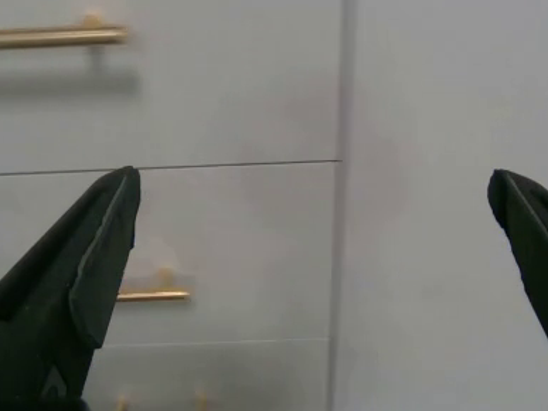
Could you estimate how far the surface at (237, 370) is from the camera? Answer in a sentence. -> From the lens, the surface at (237, 370) is about 58.8 cm away.
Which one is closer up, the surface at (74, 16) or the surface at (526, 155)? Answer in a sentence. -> Checking the surface at (74, 16) against the surface at (526, 155), the one with less depth is the surface at (74, 16).
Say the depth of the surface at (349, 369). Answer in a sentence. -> From where the picture was taken, the surface at (349, 369) is about 60.4 cm away.
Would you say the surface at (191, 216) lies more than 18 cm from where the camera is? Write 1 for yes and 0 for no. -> 1
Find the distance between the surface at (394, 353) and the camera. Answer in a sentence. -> The surface at (394, 353) is at a depth of 58.6 cm.
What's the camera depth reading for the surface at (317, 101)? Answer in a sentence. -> The depth of the surface at (317, 101) is 33.5 cm.
